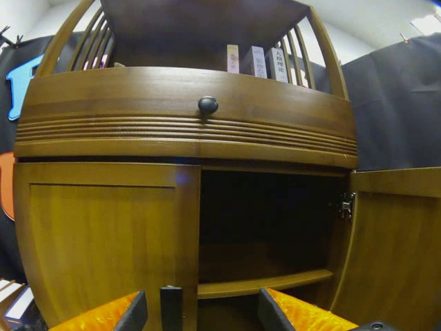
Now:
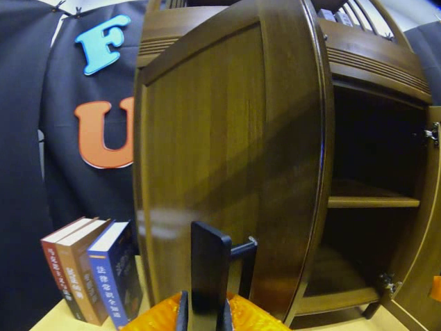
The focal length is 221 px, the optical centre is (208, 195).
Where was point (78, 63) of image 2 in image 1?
[4, 104]
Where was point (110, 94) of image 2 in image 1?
hidden
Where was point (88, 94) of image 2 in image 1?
[9, 141]
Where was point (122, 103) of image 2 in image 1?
hidden
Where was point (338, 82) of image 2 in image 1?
[226, 160]
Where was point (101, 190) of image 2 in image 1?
hidden
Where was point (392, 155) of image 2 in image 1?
[305, 219]
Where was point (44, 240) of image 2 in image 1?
out of view
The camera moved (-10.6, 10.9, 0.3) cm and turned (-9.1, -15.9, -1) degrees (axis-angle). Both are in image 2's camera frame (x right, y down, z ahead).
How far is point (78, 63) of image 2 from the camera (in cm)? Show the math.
Same point in image 1: (4, 104)
Lens distortion: too large to triangulate
Depth by eye ≈ 67.6 cm
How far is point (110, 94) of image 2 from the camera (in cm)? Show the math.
Same point in image 1: hidden, so can't triangulate
Depth by eye ≈ 74.2 cm
